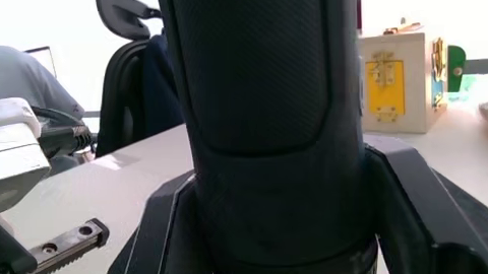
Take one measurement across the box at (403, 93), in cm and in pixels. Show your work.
True span ≈ 12.7 cm
Edge pixels: (403, 32), (403, 132)
Span in the image = 132 - 32 = 100 px
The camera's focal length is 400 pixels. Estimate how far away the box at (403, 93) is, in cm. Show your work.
Distance = focal length · true span / span in the image = 400 · 12.7 / 100 = 50.8 cm
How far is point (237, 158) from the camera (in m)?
0.070
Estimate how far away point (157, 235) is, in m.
0.070
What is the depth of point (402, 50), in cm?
49.7
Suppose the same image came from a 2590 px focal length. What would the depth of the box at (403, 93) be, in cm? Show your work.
Distance = focal length · true span / span in the image = 2590 · 12.7 / 100 = 328.9 cm
